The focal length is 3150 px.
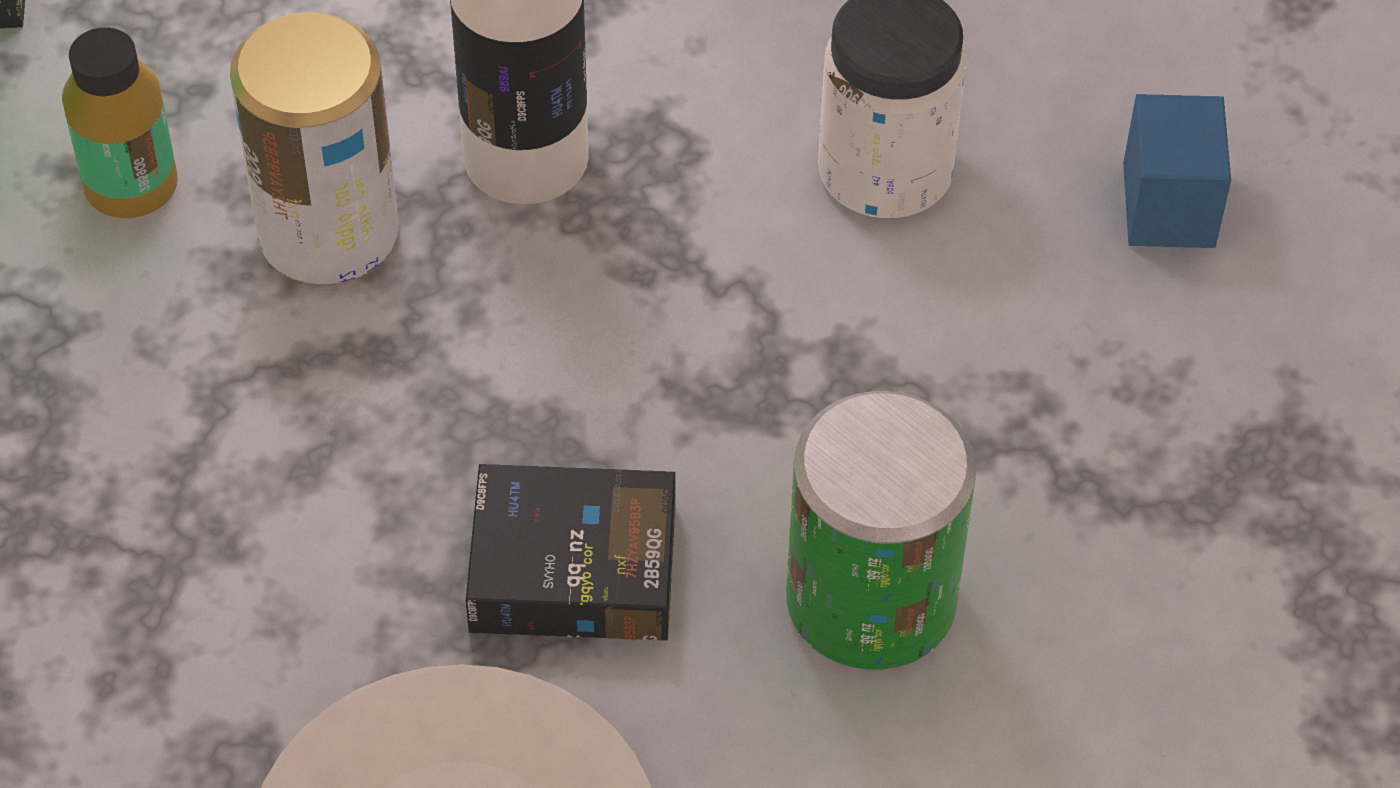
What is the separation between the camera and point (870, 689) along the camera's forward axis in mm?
1339

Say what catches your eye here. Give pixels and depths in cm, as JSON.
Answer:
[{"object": "can", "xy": [316, 147], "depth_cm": 137.5}, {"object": "bottle", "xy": [118, 126], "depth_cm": 143.0}]

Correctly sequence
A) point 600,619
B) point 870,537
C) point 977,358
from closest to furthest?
point 870,537 < point 600,619 < point 977,358

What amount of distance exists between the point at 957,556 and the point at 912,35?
258mm

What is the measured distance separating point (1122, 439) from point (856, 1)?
232mm

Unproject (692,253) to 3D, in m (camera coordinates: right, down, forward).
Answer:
(-0.004, -0.066, 1.473)

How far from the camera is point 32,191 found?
1.49m

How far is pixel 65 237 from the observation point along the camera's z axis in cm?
147.5

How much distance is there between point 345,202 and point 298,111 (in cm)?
6.3

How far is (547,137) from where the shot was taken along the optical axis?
1453mm

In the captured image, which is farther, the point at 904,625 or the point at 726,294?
the point at 726,294

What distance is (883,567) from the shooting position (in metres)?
1.27

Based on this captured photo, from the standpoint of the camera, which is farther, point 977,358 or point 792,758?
point 977,358

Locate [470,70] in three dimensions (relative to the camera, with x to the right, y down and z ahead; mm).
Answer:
(-104, -146, 1424)

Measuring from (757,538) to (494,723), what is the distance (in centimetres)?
15.0

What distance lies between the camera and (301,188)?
1.40 m

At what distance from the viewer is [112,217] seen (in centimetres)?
148.3

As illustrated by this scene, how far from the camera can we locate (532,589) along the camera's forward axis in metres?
1.33
